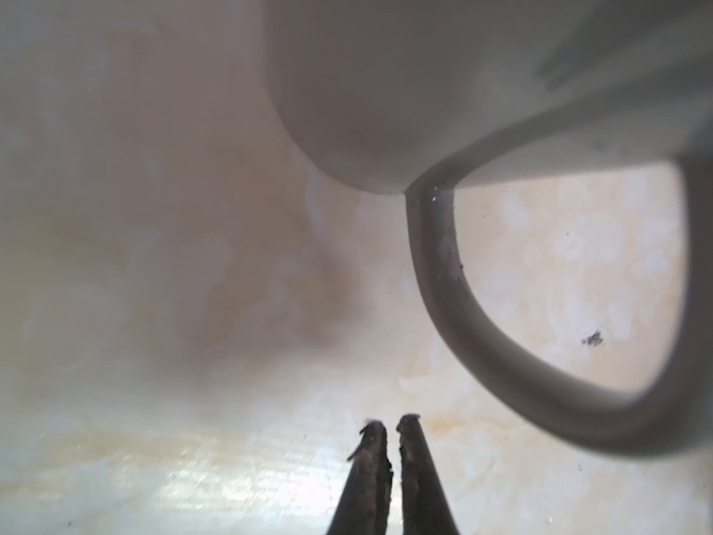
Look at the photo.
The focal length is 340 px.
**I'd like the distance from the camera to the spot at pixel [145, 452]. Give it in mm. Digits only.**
114

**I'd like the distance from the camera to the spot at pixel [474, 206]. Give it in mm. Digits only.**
131

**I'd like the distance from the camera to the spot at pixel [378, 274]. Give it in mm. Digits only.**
125

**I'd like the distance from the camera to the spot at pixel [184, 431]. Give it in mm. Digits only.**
116

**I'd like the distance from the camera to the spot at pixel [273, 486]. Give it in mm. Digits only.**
125

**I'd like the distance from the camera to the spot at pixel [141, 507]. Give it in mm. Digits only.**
116

